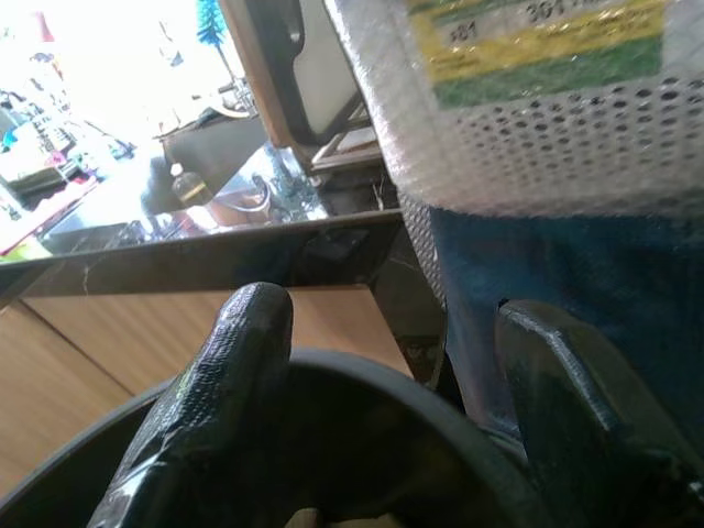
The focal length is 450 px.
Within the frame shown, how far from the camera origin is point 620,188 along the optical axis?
0.19 metres

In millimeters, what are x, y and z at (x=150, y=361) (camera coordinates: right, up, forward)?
(-407, -191, 886)

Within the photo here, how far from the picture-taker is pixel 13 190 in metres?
1.07

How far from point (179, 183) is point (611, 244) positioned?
3.304 feet

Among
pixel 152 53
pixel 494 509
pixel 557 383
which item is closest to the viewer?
pixel 557 383

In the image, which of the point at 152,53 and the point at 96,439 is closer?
the point at 96,439

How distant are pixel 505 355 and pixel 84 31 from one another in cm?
123.1

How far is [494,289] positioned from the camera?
0.938 ft

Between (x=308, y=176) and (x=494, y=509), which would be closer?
(x=494, y=509)

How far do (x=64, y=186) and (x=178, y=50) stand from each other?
1.430 feet

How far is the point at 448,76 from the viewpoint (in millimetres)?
184

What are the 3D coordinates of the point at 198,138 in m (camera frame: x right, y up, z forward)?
(-0.363, 0.294, 1.033)

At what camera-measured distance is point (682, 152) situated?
16.9 centimetres

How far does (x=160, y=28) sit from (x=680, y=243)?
1.03 metres

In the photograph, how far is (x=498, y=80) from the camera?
0.17 metres

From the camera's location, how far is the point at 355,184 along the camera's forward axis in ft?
1.57

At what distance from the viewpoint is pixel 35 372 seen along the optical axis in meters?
0.93

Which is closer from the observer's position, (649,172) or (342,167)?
(649,172)

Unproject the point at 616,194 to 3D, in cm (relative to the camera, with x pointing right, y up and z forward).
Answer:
(11.4, 3.1, 19.4)

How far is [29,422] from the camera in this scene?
93.2 cm

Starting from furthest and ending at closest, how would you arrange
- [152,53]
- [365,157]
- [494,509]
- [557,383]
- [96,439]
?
[152,53]
[365,157]
[96,439]
[494,509]
[557,383]

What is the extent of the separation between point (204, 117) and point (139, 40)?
204mm
